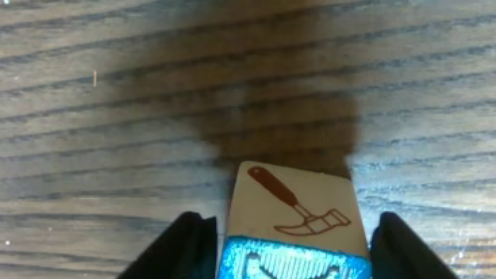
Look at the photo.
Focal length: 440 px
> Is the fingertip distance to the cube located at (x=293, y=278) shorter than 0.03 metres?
yes
